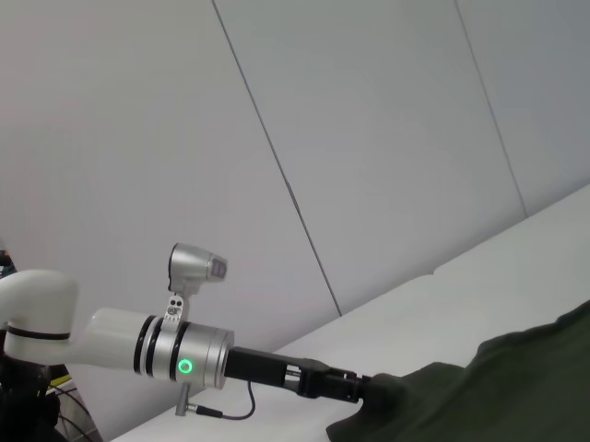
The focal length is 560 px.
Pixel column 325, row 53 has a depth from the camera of 866 mm.
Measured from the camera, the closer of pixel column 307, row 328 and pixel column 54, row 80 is pixel column 54, row 80.
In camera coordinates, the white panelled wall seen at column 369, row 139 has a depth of 902 mm.
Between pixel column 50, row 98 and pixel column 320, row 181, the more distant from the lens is pixel column 320, row 181.
